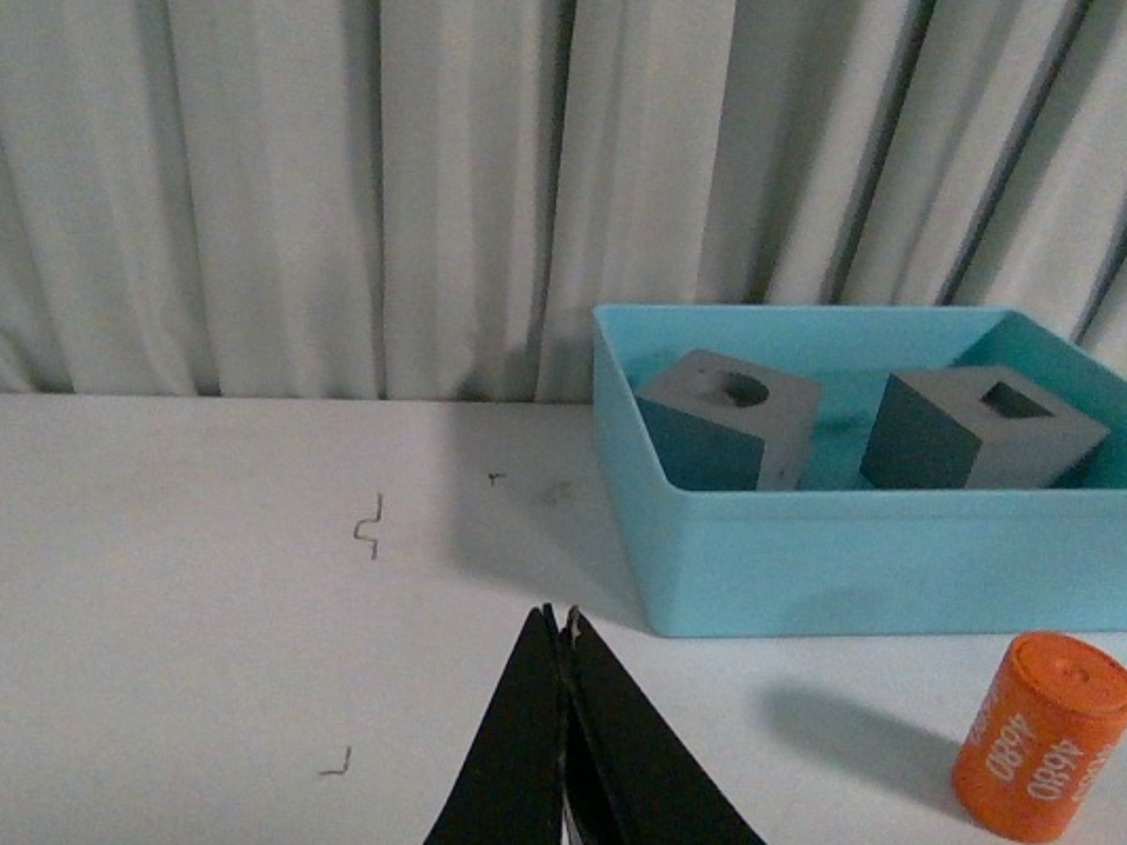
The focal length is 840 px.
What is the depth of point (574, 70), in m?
0.523
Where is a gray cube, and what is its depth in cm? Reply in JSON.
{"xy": [961, 426], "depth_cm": 50.0}
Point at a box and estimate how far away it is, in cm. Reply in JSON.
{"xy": [892, 582], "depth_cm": 43.7}
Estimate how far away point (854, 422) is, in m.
0.649
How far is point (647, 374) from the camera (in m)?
0.620
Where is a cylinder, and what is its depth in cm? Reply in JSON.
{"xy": [1060, 700], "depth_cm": 32.4}
